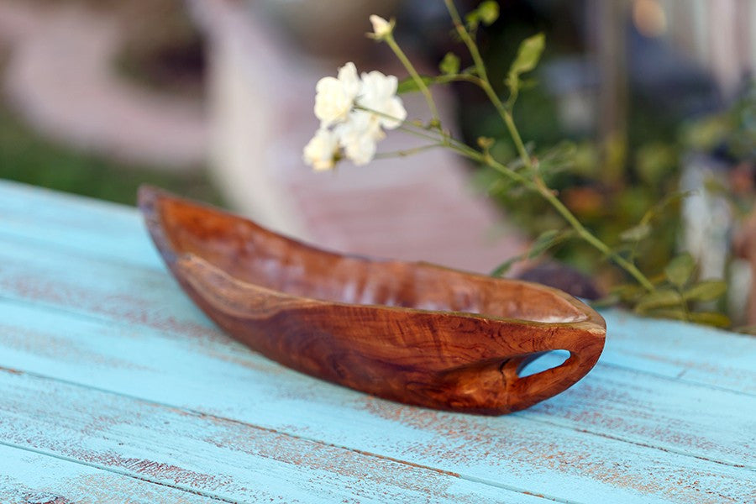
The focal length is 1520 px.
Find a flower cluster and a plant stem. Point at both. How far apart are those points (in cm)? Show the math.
Flower cluster: at (353, 117), depth: about 129.5 cm
Plant stem: at (415, 78), depth: about 130.6 cm
Difference in the image plane: about 6.3 cm
Depth difference = 130.6 - 129.5 = 1.1 cm
Straight-line distance = sqrt(difference in the image plane^2 + depth difference^2) = sqrt(6.3^2 + 1.1^2) = 6.4 cm
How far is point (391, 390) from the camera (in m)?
1.187
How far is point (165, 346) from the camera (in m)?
1.292
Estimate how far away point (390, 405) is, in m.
1.196
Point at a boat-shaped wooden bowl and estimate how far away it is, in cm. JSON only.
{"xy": [375, 314], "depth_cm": 115.2}
